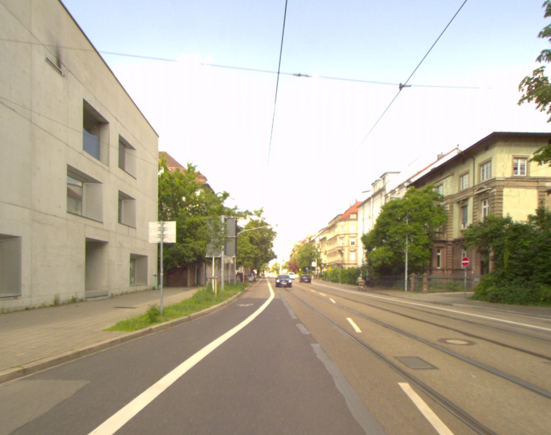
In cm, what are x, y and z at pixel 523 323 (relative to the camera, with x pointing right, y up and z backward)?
(889, -378, -1164)

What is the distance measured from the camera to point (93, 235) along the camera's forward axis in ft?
57.9

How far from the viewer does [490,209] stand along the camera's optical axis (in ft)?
98.4

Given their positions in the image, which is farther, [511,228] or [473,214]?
[473,214]

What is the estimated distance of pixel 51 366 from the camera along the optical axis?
603 centimetres

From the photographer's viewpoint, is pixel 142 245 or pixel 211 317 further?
pixel 142 245

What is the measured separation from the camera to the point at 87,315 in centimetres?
1234

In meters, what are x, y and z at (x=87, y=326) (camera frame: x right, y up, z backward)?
(-5.59, -3.27, -9.98)

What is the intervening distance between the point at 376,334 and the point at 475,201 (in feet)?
92.4

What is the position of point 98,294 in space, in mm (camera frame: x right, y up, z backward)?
(-9201, -4077, -17640)

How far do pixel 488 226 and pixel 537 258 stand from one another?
3653 millimetres

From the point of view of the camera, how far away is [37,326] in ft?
32.0

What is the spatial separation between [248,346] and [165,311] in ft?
19.5

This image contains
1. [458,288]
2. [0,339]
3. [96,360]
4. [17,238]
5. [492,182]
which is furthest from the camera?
[492,182]

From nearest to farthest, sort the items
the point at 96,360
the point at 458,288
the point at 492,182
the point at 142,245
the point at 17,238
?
the point at 96,360 → the point at 17,238 → the point at 142,245 → the point at 458,288 → the point at 492,182

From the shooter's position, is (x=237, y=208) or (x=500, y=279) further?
(x=237, y=208)

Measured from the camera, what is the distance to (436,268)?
3456cm

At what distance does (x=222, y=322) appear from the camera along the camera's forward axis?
11.7 metres

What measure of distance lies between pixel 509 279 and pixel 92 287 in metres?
23.3

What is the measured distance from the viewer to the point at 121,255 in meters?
20.7

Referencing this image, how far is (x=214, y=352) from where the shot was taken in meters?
7.13

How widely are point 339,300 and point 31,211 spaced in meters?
15.3

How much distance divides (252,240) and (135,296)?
104 feet
